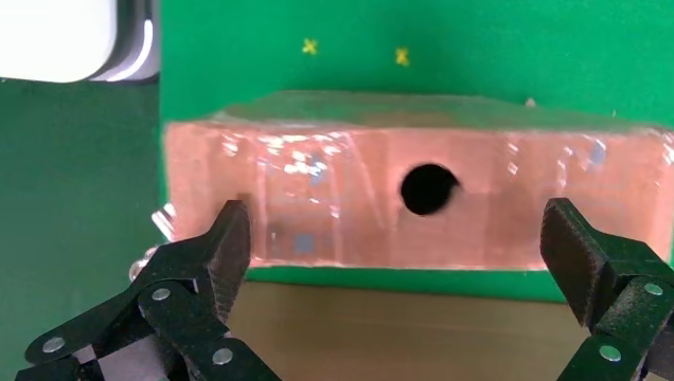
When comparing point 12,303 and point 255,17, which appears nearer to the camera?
point 255,17

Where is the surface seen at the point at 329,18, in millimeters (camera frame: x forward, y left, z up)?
(362, 6, 135)

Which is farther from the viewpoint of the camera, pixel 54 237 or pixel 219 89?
pixel 54 237

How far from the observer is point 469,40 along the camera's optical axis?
1.172 feet

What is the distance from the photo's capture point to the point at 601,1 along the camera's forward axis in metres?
0.341

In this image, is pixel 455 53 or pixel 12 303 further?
pixel 12 303

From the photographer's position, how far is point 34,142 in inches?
20.32

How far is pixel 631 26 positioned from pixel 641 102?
0.061 metres

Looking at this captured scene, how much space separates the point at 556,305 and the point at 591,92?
18.5 cm

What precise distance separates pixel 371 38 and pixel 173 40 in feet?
0.514

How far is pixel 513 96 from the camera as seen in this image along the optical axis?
366 mm

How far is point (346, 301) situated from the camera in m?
0.387

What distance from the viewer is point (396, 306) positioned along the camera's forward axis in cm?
38.4

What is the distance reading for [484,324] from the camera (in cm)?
36.4

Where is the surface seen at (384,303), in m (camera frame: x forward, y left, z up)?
(0.387, -0.040, -0.095)

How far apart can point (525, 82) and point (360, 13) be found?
14.2cm

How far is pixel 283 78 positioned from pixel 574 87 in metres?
0.236

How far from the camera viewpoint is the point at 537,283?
15.57 inches

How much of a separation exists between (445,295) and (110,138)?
378 mm

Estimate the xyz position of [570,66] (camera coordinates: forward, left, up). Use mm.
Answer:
(356, -187, 100)

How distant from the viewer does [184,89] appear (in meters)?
0.383
